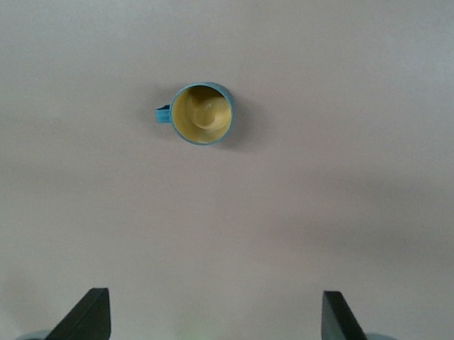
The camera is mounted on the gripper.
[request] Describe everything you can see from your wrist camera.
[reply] A mug with a blue outside and handle and a yellow inside is on a plain, light grey surface. My two dark gripper fingers show at the bottom edge of the view. Apart from some soft shadows, the rest of the surface is empty.
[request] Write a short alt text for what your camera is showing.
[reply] Mug on a pale surface, seen from above
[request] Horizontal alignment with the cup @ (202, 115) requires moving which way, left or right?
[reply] Left.
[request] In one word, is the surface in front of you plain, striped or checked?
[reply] Plain
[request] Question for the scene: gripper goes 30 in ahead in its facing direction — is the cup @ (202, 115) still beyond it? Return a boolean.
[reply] False
